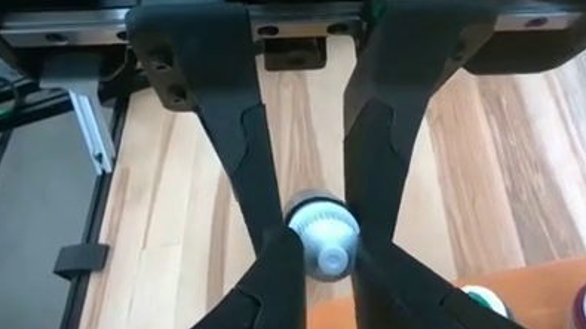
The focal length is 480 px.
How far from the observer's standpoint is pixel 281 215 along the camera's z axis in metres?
0.118

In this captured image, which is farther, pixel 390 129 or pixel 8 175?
pixel 8 175

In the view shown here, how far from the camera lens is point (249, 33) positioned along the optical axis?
0.114m

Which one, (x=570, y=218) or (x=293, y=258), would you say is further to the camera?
(x=570, y=218)

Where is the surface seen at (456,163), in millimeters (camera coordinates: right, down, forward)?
(124, 0, 368)

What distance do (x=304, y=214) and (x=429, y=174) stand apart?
278 mm

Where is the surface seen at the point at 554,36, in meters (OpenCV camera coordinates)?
(0.081, -0.040, 0.151)

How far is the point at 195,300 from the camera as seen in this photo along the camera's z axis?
39.0 centimetres

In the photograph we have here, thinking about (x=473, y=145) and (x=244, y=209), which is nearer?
(x=244, y=209)

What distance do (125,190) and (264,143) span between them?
1.320ft

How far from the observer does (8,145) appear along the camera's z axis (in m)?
2.161

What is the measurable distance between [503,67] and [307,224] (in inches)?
3.95

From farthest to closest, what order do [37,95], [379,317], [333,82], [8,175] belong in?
[8,175]
[37,95]
[333,82]
[379,317]

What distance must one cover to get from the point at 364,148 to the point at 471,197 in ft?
0.837

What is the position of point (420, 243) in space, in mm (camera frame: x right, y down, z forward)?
(91, 57, 347)

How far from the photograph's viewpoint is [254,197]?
118 millimetres

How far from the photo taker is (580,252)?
0.306 m

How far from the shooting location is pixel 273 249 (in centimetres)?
9.1

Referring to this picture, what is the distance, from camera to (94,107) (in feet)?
1.649

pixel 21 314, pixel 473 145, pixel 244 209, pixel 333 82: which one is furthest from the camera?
pixel 21 314

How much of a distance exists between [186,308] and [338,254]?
315 millimetres

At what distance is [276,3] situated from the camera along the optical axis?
0.452ft

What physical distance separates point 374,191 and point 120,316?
354 millimetres
